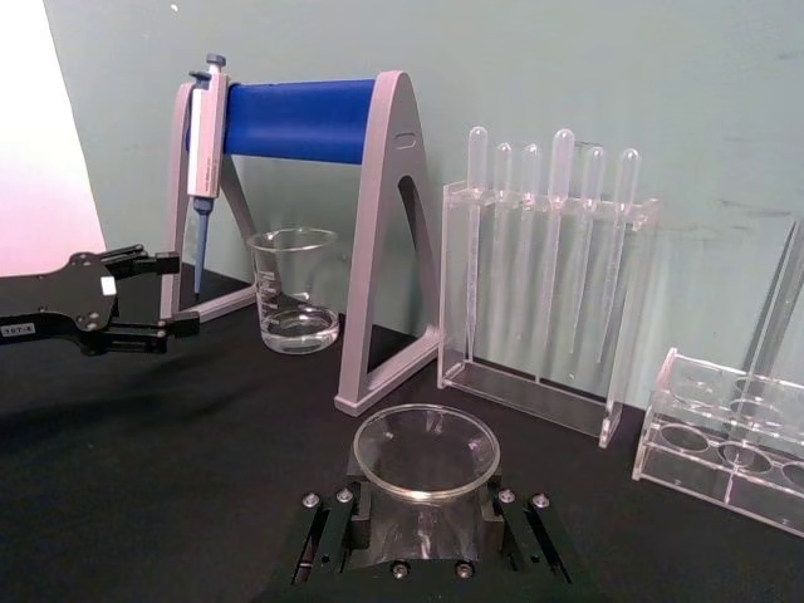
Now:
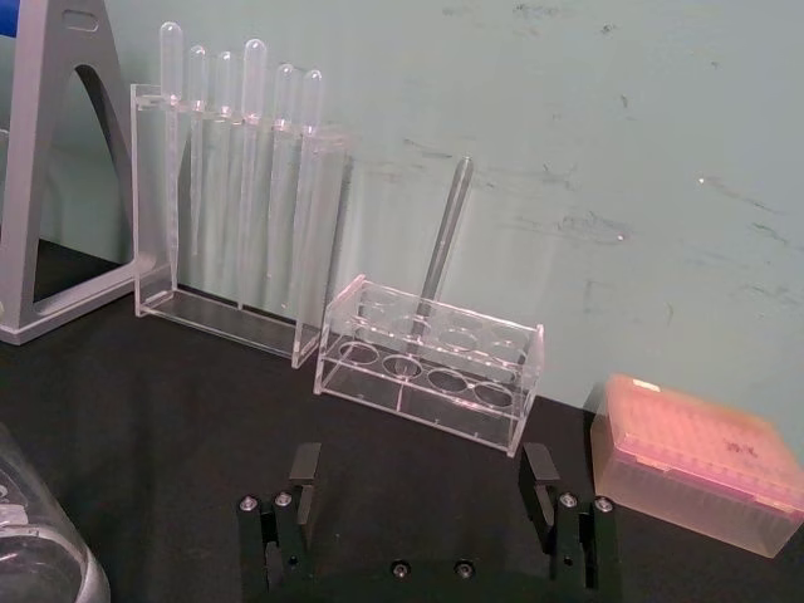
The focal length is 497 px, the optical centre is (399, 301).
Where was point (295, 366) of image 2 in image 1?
[603, 445]
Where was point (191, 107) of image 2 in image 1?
[495, 198]
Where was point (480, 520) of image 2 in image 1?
out of view
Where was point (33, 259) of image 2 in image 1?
[367, 342]
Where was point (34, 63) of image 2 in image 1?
[375, 183]
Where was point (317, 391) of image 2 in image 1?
[635, 476]
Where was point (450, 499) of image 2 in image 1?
out of view
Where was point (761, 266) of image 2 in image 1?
out of view
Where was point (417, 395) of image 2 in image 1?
[763, 491]
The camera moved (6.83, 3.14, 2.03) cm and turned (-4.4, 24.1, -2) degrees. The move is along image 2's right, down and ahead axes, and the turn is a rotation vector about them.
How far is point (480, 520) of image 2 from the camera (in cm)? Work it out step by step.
Same point in image 1: out of view, so can't triangulate
Estimated depth ≈ 29.8 cm
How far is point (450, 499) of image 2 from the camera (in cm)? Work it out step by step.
Same point in image 1: out of view, so can't triangulate
Estimated depth ≈ 30.9 cm
